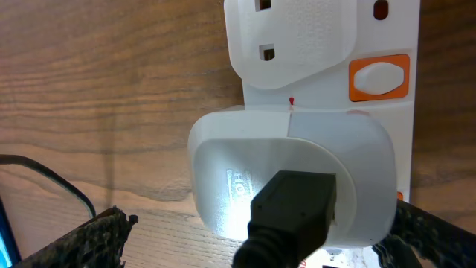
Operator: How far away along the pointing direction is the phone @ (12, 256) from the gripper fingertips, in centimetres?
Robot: Around 12.1 centimetres
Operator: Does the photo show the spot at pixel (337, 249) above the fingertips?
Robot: No
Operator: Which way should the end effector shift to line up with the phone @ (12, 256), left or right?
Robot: Left
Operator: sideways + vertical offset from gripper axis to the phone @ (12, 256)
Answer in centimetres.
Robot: Left: 26.1 centimetres / down: 17.6 centimetres
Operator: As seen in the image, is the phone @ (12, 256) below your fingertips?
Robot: Yes
